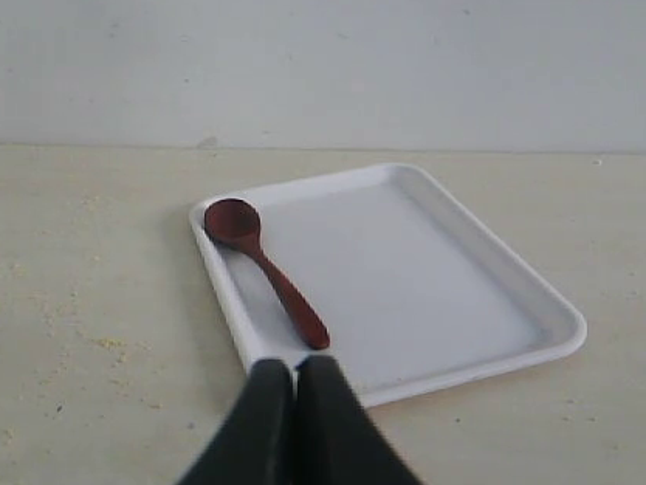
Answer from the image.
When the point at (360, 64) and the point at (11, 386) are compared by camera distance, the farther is the point at (360, 64).
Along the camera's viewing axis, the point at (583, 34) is 62 cm out.
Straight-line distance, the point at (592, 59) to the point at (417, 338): 31 cm.
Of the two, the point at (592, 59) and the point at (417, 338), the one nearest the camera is the point at (417, 338).
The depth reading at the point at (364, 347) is 45 cm.
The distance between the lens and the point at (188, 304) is 50 cm.
